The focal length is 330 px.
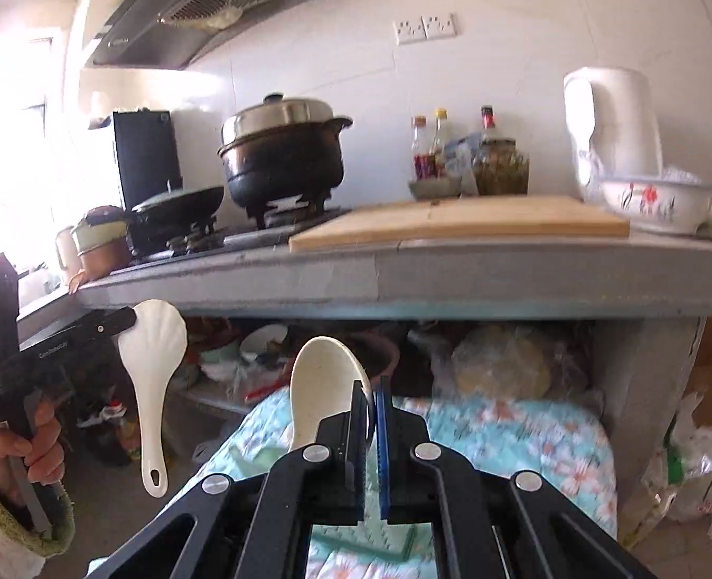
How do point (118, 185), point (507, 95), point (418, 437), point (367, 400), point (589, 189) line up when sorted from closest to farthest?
point (418, 437) < point (367, 400) < point (589, 189) < point (507, 95) < point (118, 185)

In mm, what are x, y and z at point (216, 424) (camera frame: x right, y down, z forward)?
(-598, 561, 1205)

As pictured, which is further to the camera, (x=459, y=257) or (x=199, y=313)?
(x=199, y=313)

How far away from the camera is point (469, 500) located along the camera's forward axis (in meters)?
0.055

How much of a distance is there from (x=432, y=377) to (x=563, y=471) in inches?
17.46

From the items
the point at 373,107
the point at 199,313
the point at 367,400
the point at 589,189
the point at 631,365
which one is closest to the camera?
the point at 367,400

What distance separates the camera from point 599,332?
1.716 ft

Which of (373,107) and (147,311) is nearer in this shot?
(147,311)

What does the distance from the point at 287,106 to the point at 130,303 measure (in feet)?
1.941

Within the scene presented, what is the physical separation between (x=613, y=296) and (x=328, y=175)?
57.2cm

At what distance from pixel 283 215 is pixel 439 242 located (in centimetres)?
45.6

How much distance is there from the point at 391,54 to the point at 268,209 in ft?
1.959

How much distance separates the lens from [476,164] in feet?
2.047

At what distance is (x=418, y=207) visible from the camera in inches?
21.92

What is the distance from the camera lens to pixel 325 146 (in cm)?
63.3

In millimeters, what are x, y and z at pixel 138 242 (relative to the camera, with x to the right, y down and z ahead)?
(-757, -175, 939)

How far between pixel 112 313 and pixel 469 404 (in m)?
0.501

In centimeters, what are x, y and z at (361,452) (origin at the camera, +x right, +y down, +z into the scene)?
(0.1, 4.4, 8.0)

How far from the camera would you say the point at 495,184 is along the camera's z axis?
602 millimetres

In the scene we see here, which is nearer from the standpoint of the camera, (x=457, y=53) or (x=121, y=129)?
(x=457, y=53)

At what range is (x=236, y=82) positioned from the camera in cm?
97.3

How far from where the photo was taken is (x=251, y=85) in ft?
3.143

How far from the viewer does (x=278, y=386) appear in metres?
0.670
